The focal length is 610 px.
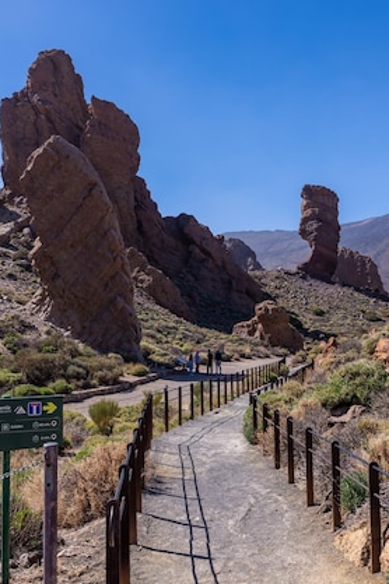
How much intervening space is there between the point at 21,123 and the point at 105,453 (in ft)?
223

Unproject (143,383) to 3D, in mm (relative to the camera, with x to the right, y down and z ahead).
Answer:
(-2732, 4914, 32864)

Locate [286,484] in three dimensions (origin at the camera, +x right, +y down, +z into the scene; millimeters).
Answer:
(1436, 3015, 9522)

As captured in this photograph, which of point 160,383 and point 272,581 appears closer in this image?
point 272,581

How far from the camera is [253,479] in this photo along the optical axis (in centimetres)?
997

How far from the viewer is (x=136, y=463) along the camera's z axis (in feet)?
26.5

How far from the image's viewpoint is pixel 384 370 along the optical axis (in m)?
12.3

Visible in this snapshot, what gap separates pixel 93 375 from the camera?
31300 millimetres

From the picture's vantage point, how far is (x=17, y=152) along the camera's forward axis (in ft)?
232

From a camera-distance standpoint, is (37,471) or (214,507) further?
(37,471)

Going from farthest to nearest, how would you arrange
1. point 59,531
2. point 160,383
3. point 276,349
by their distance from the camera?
1. point 276,349
2. point 160,383
3. point 59,531

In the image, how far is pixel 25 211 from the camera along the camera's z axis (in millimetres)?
69598

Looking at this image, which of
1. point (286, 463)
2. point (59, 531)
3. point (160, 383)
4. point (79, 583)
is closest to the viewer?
point (79, 583)

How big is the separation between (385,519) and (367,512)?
0.45 m

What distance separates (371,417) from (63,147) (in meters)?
38.5

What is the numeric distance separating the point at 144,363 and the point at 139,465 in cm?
3081

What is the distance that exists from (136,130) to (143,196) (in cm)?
790

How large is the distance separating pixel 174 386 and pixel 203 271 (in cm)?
4601

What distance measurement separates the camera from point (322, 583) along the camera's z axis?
5.61 m

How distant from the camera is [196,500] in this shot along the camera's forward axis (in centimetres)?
873

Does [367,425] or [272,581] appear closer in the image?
[272,581]

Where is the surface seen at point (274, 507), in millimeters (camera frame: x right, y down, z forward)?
(1081, 2906, 8166)

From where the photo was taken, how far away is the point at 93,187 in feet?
142
